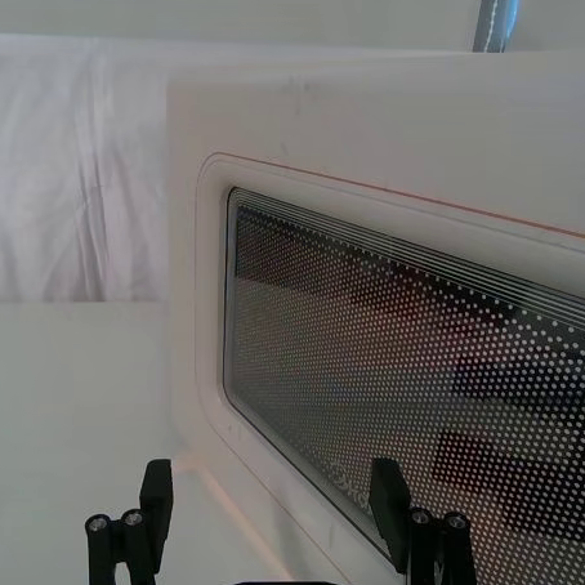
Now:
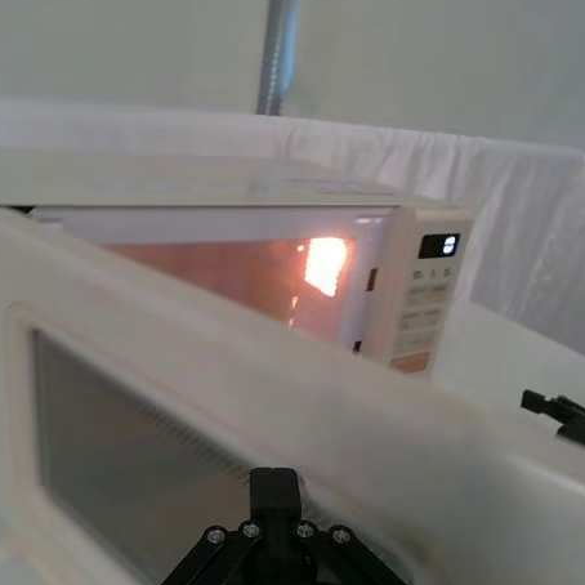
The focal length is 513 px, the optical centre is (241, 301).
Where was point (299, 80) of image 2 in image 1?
[524, 27]
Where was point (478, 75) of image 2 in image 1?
out of view
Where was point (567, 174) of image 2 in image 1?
out of view
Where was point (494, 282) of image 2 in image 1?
out of view
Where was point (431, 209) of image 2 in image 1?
out of view
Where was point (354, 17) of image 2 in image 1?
out of view
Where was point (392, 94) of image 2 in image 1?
out of view
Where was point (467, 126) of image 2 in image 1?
out of view
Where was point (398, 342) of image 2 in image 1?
out of view
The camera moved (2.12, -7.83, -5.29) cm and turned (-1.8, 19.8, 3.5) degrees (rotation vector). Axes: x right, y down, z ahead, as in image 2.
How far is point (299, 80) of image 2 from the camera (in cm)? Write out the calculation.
Match in image 1: (524, 27)
Lens distortion: small
Corrected for the turn = (524, 27) rotated by (1.8, -19.8, -3.5) degrees = (310, 27)
Parallax in y = 27 - 80 = -53 px
Pixels from centre = 27 - 301 = -274 px
Depth = (focal length × move down - pixels from centre × move ahead) / parallax = (513 × (-7.83) - (-274) × (-5.29)) / (-53) = (-4016.79 - 1449.46) / (-53) = -5466.25 / (-53) = 103.1 cm
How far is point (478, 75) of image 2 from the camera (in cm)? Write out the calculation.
Match in image 1: out of view, so can't triangulate
Depth by eye ≈ 119.2 cm
